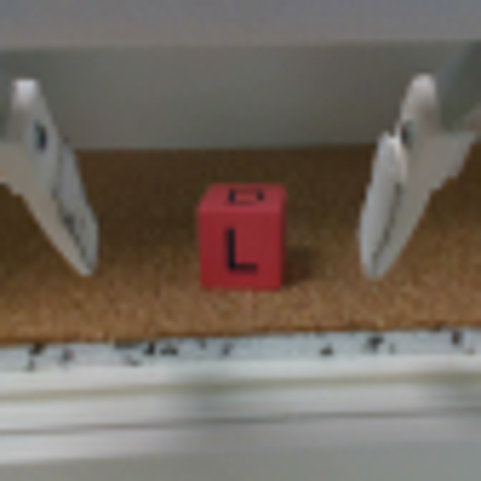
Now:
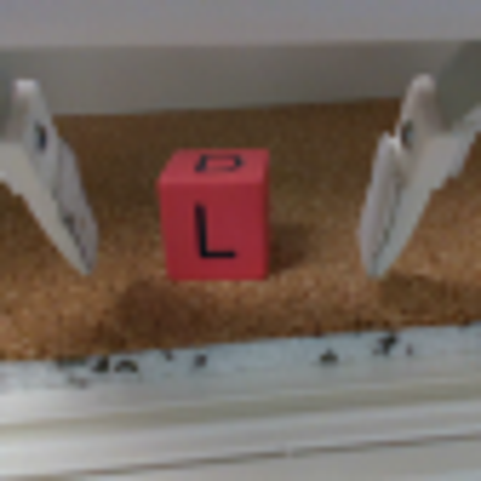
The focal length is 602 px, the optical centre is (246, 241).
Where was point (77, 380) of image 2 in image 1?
[131, 359]
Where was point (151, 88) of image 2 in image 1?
[182, 129]
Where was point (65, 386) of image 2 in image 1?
[121, 363]
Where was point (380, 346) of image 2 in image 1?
[369, 344]
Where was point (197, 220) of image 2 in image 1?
[227, 240]
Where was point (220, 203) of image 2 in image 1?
[246, 227]
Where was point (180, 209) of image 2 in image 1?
[214, 230]
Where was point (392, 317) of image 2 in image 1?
[379, 321]
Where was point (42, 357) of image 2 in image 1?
[106, 340]
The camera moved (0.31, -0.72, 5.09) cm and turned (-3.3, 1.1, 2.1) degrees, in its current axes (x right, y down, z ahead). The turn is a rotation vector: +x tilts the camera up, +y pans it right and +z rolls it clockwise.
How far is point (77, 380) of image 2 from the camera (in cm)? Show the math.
In image 1: (131, 359)
Lens distortion: small
With the camera's turn undone = (131, 359) rotated by (3.3, -1.1, -2.1) degrees = (124, 328)
Shift in y = 328 − 380 = -52 px
Pixels from centre = 328 − 241 = 87 px
Depth = (focal length × move down − pixels from centre × move ahead) / shift = (602 × (-0.72) − 87 × 5.09) / (-52) = (-433.44 − 442.83) / (-52) = -876.27 / (-52) = 16.9 cm
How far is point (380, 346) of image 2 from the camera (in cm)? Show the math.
In image 1: (369, 344)
Lens distortion: small
With the camera's turn undone = (369, 344) rotated by (3.3, -1.1, -2.1) degrees = (359, 304)
Shift in y = 304 − 346 = -42 px
Pixels from centre = 304 − 241 = 63 px
Depth = (focal length × move down − pixels from centre × move ahead) / shift = (602 × (-0.72) − 63 × 5.09) / (-42) = (-433.44 − 320.67) / (-42) = -754.11 / (-42) = 18.0 cm
